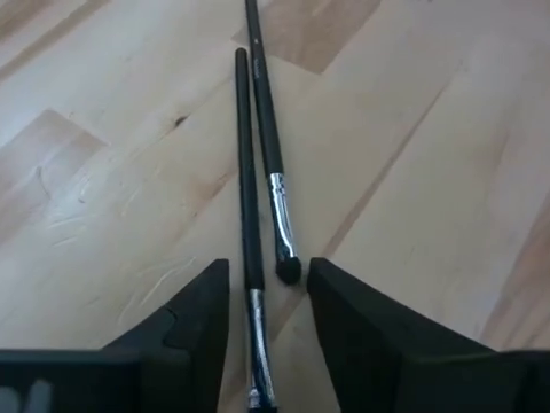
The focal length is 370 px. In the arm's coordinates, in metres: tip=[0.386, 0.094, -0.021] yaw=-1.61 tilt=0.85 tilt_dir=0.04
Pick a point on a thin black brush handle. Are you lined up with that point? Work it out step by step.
Thin black brush handle: pixel (248, 173)
Going straight down, the gripper lands at: (270, 271)
Offset right in the picture ≈ -0.005 m
Offset up in the picture ≈ 0.027 m
Picture right, in the arm's axes = (cos(yaw), sin(yaw)) = (cos(-1.61), sin(-1.61)) = (-0.039, -0.999)
Picture up, in the arm's axes = (-sin(yaw), cos(yaw)) = (0.999, -0.039)
Move = offset right × picture right + offset up × picture up = -0.005 × (-0.039, -0.999) + 0.027 × (0.999, -0.039) = (0.027, 0.004) m
New position = tip + move = (0.386, 0.094) + (0.027, 0.004) = (0.413, 0.098) m
Length of the move = √(0.027² + 0.004²) = 0.027 m
Lined up (within 0.02 m)? 0.027 ≥ 0.02, so no
